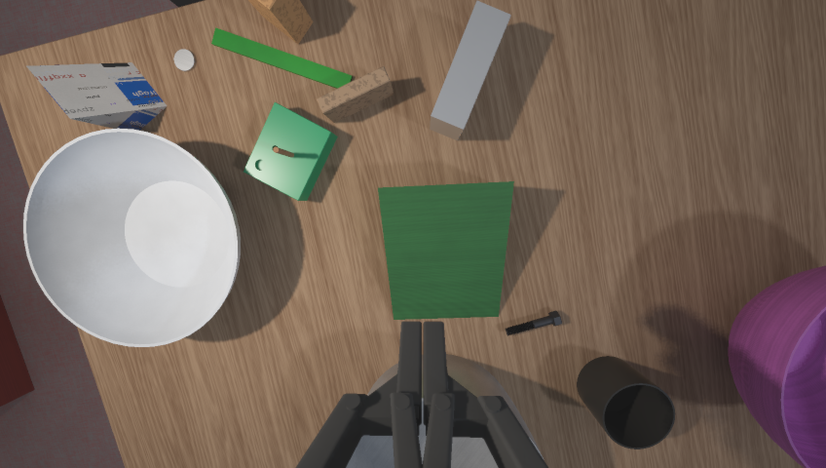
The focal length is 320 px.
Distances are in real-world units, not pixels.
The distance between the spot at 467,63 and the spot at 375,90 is 7.4 centimeters.
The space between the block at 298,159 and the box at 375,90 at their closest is 0.9 centimeters.
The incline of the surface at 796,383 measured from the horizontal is 42°.
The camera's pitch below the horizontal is 83°.
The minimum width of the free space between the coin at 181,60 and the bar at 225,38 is 2.1 centimeters.
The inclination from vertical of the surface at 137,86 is 36°.
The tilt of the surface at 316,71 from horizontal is 0°.
